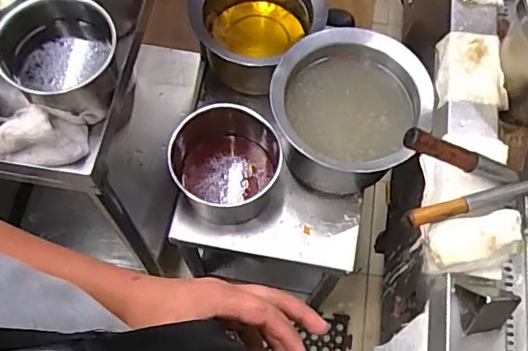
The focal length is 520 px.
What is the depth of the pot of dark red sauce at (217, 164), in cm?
101.3
